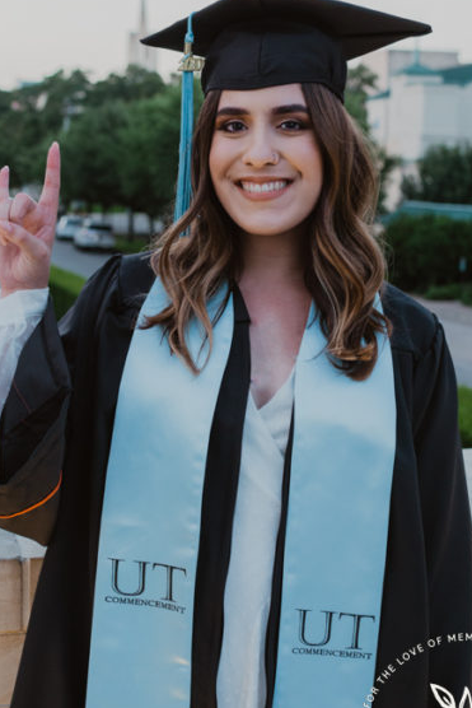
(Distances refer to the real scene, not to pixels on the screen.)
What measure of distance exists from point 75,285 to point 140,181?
14065 millimetres

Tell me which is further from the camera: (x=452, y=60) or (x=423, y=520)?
(x=452, y=60)

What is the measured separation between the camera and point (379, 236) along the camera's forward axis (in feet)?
6.91

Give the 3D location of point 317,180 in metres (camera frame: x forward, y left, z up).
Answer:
(1.85, -0.14, 0.30)

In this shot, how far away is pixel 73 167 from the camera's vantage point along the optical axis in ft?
117

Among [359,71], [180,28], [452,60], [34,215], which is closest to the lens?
[34,215]

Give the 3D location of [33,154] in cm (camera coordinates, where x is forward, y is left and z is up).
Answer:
(4036, 767, 755)

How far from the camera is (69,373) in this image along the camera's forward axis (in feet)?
5.57

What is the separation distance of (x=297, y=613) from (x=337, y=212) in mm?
694

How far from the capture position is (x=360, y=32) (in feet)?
6.58

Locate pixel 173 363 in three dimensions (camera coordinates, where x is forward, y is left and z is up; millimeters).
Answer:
(1764, 102, -15)

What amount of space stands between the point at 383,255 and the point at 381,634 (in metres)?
0.66

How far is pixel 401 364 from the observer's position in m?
1.87

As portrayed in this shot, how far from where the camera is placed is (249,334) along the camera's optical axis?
6.13 feet

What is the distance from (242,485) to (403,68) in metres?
48.1

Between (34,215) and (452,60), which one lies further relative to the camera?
(452,60)

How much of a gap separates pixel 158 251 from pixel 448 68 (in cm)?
4987

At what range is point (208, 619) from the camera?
5.60 feet

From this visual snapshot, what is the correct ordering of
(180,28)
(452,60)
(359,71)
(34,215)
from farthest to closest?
1. (452,60)
2. (359,71)
3. (180,28)
4. (34,215)

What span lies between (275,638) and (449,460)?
16.6 inches

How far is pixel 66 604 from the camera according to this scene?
1.78 m

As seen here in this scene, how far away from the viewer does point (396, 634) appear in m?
1.78

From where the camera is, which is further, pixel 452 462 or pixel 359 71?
pixel 359 71
